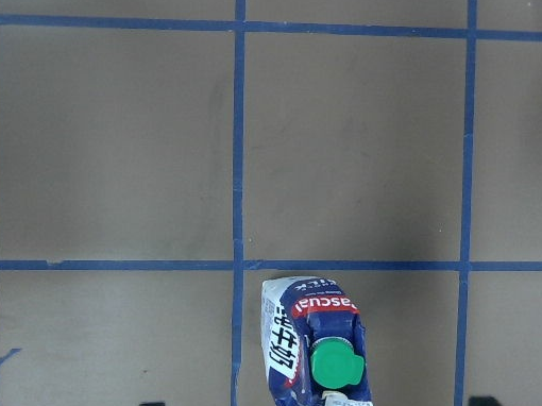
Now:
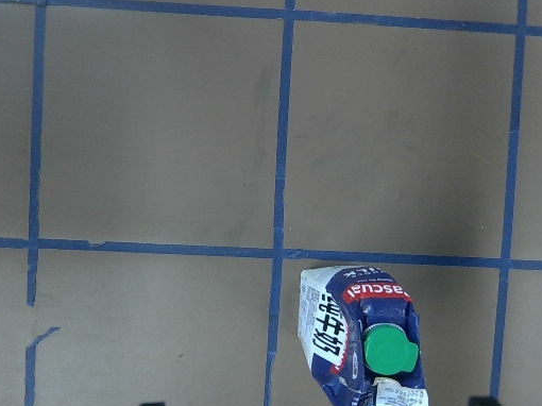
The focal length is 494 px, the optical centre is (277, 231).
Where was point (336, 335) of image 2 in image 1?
[290, 348]
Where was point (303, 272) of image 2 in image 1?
[264, 283]
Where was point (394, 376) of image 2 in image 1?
[341, 390]
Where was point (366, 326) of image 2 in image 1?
[313, 341]
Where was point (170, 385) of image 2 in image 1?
[135, 401]
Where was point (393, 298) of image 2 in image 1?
[340, 311]
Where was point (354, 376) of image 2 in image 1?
[303, 391]
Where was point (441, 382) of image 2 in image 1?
[404, 389]
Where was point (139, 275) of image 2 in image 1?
[99, 293]
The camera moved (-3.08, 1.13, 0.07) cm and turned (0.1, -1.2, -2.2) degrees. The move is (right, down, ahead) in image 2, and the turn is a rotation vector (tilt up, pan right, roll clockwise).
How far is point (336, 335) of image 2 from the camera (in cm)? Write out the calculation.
Same point in image 1: (290, 348)
Lens distortion: small
With the camera's turn undone = (290, 348) rotated by (-0.1, 1.2, 2.2) degrees = (296, 350)
Parallax in x = 296 - 336 = -40 px
Pixels from centre = 296 - 277 = 19 px
Depth = (focal length * move right - pixels from centre * move ahead) / parallax = (494 * (-3.08) - 19 * 0.07) / (-40) = (-1521.52 - 1.33) / (-40) = -1522.85 / (-40) = 38.1 cm
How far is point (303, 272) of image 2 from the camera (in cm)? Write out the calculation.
Same point in image 1: (264, 283)
Lens distortion: small
With the camera's turn undone = (264, 283) rotated by (-0.1, 1.2, 2.2) degrees = (272, 284)
Parallax in x = 272 - 303 = -31 px
Pixels from centre = 272 - 277 = -5 px
Depth = (focal length * move right - pixels from centre * move ahead) / parallax = (494 * (-3.08) - (-5) * 0.07) / (-31) = (-1521.52 - (-0.35)) / (-31) = -1521.17 / (-31) = 49.1 cm
